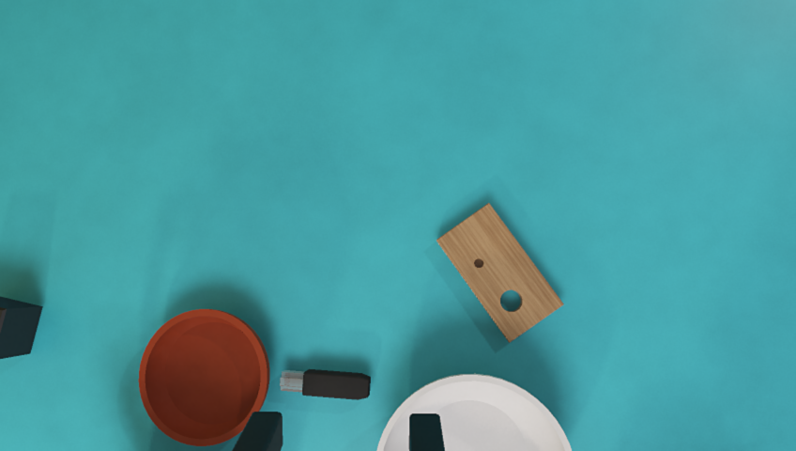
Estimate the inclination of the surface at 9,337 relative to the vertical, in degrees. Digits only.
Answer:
0
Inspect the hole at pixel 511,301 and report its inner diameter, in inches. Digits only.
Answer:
0.5
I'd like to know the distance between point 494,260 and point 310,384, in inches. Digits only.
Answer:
5.5
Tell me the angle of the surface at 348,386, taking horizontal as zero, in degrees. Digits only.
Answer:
0
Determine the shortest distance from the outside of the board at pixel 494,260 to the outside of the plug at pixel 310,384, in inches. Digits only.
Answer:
3.3
